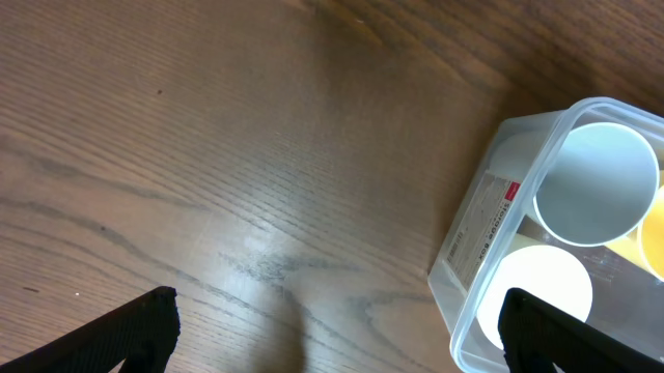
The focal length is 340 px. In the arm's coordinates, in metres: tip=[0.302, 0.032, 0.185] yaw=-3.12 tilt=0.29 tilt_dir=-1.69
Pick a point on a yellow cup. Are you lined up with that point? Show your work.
Yellow cup: pixel (639, 247)
Spot straight below the gripper: (324, 187)
Error right in the picture ≈ 0.201 m
Error up in the picture ≈ -0.023 m
Picture right, in the arm's axes = (cos(yaw), sin(yaw)) = (cos(-3.12), sin(-3.12)) = (-1.000, -0.022)
Picture up, in the arm's axes = (-sin(yaw), cos(yaw)) = (0.022, -1.000)
Move = error right * picture right + error up * picture up = 0.201 * (-1.000, -0.022) + (-0.023) * (0.022, -1.000) = (-0.202, 0.019) m
Goal = tip + move = (0.302, 0.032) + (-0.202, 0.019) = (0.100, 0.051) m
Distance to move = sqrt((-0.202)^2 + 0.019^2) = 0.203 m
Lined up (within 0.02 m)? 0.203 >= 0.02, so no
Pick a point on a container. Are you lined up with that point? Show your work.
Container: pixel (492, 218)
Spot straight below the gripper: (324, 187)
Error right in the picture ≈ 0.117 m
Error up in the picture ≈ -0.012 m
Picture right, in the arm's axes = (cos(yaw), sin(yaw)) = (cos(-3.12), sin(-3.12)) = (-1.000, -0.022)
Picture up, in the arm's axes = (-sin(yaw), cos(yaw)) = (0.022, -1.000)
Move = error right * picture right + error up * picture up = 0.117 * (-1.000, -0.022) + (-0.012) * (0.022, -1.000) = (-0.117, 0.009) m
Goal = tip + move = (0.302, 0.032) + (-0.117, 0.009) = (0.185, 0.041) m
Distance to move = sqrt((-0.117)^2 + 0.009^2) = 0.117 m
Lined up (within 0.02 m)? 0.117 >= 0.02, so no
